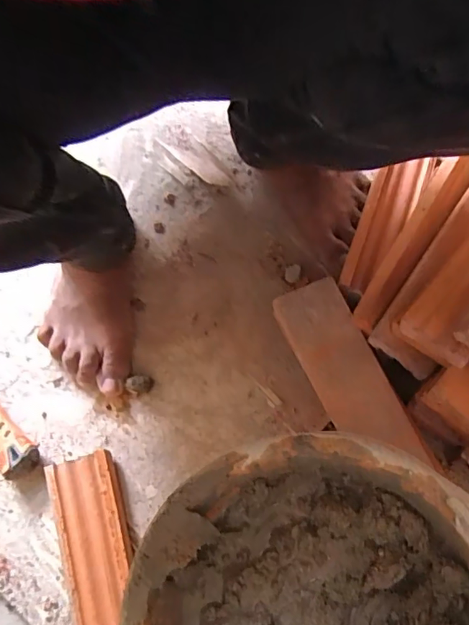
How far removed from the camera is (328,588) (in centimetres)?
28.3

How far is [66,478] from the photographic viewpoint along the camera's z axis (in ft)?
1.475

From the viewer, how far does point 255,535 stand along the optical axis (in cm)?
31.5

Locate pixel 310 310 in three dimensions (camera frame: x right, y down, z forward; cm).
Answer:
(7.2, 0.4, 43.5)

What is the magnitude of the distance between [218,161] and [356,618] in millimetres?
499

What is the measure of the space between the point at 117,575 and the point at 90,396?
18.5 cm

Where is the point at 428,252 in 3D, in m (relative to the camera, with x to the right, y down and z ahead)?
(0.176, -0.049, 0.420)

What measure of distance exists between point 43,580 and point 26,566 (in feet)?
0.070

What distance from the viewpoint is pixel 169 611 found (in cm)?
28.5

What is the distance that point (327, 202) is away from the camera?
524 mm

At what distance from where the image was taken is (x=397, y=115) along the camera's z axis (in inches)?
11.26

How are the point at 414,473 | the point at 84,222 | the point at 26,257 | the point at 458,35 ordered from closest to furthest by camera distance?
the point at 458,35 → the point at 414,473 → the point at 26,257 → the point at 84,222

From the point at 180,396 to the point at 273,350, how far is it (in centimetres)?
10.7

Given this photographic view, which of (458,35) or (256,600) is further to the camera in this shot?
(256,600)

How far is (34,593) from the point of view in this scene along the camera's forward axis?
42.2 centimetres

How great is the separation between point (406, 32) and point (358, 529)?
10.92 inches

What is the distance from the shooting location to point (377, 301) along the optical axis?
419 mm

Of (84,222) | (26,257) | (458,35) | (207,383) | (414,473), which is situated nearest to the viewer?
(458,35)

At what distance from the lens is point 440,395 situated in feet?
1.117

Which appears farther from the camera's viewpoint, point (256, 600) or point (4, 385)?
point (4, 385)

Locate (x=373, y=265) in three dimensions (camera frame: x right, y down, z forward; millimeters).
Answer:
(140, -40, 468)

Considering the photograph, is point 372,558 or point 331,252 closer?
point 372,558

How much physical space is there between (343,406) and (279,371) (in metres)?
0.098
